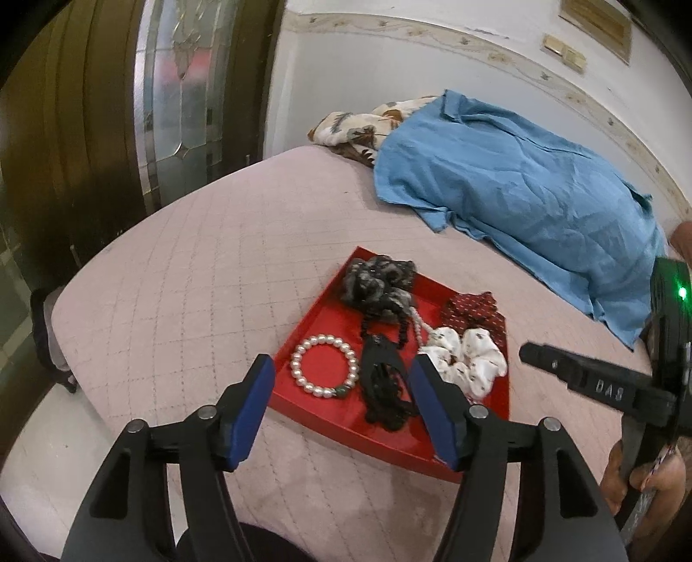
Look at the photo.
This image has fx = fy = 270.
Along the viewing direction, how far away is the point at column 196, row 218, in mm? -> 398mm
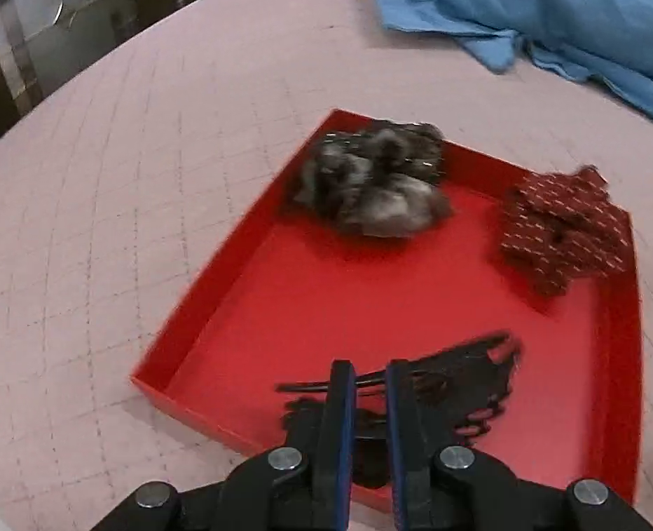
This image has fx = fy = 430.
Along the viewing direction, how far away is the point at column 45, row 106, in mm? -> 408mm
